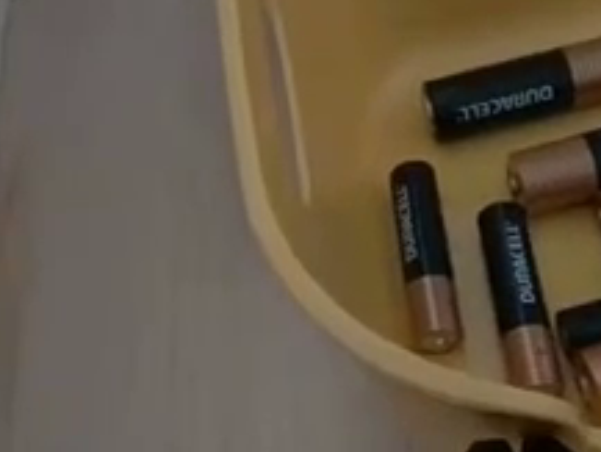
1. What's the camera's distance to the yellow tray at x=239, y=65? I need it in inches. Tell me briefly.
Roughly 5.0 inches.
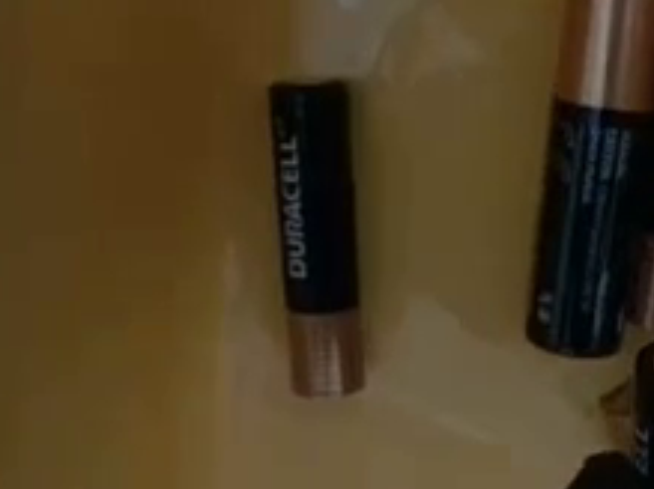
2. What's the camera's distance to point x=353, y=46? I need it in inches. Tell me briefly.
Roughly 5.4 inches.
